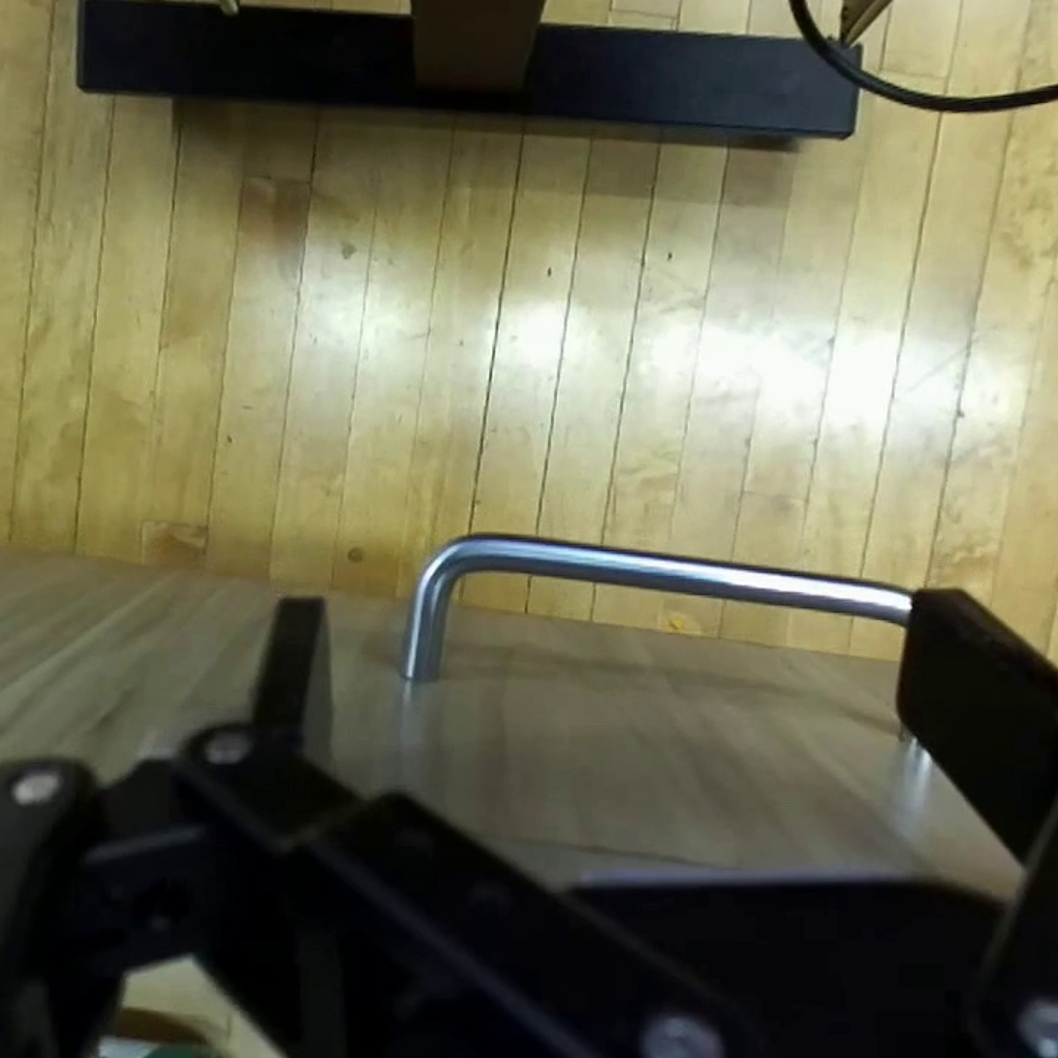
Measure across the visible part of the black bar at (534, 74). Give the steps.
Physical span ≈ 60.7 cm
Opposite edges: (79, 47), (856, 94)
Apparent span = sqrt((856 - 79)^2 + (94 - 47)^2) = 778 px
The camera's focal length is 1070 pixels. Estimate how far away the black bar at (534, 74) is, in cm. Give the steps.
Depth = focal length * physical span / apparent span = 1070 * 60.7 / 778 = 83.5 cm
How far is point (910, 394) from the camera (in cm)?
93.4
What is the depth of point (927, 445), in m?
0.939
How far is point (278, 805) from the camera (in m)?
0.102
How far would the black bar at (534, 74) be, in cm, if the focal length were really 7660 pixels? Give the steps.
Depth = focal length * physical span / apparent span = 7660 * 60.7 / 778 = 597.6 cm
